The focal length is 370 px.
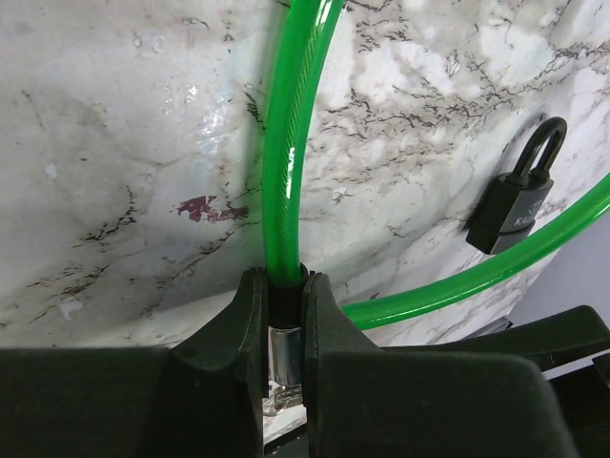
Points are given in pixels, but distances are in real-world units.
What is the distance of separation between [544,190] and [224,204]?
0.712ft

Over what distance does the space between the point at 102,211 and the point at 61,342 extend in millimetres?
48

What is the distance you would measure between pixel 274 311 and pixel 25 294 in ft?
0.218

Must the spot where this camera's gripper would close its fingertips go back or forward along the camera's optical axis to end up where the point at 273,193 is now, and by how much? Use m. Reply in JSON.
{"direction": "back", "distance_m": 0.032}

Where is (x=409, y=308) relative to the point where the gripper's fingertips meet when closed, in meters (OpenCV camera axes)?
(0.053, 0.015, 0.021)

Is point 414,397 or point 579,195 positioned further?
point 579,195

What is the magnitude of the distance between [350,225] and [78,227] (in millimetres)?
110

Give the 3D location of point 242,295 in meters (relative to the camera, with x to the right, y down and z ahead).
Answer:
(-0.019, 0.018, 0.108)

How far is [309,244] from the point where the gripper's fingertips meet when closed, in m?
0.020

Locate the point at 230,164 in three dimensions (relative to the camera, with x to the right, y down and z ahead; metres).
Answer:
(-0.024, -0.021, 0.114)

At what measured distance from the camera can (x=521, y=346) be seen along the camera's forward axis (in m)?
0.184

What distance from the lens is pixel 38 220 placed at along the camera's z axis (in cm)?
9.0

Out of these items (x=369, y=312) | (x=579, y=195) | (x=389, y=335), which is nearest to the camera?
(x=369, y=312)

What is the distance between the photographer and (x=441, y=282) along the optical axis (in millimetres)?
178

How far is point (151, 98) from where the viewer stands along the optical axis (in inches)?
3.50

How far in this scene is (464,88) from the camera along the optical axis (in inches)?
6.42

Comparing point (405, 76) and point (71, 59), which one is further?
point (405, 76)

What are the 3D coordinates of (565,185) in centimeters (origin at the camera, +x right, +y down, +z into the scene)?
(25.0, -4.7, 36.0)

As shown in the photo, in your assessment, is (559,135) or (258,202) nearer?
(258,202)

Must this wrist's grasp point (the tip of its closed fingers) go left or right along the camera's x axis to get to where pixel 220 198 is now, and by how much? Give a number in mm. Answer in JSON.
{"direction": "left", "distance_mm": 21}

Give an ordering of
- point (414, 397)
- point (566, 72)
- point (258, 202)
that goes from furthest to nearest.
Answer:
point (566, 72), point (258, 202), point (414, 397)

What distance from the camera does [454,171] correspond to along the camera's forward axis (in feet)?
0.665

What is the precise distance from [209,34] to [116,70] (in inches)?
0.90

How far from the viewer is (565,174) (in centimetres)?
33.5

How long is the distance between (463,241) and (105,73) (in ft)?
0.848

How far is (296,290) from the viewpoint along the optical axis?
0.134 meters

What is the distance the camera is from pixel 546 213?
37.9 cm
